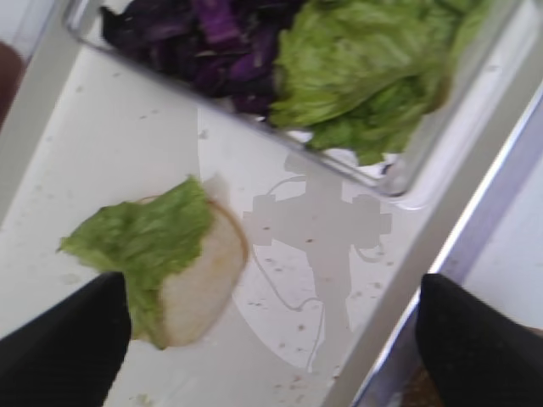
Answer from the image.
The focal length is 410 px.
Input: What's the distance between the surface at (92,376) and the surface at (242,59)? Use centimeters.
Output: I get 18.0cm.
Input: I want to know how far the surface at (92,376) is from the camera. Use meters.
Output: Close to 0.099m.
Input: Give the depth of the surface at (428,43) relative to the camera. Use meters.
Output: The surface at (428,43) sits about 0.205m away.
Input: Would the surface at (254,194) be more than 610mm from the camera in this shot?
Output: no
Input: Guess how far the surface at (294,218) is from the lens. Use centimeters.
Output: The surface at (294,218) sits about 24.7cm away.
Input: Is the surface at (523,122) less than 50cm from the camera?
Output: yes
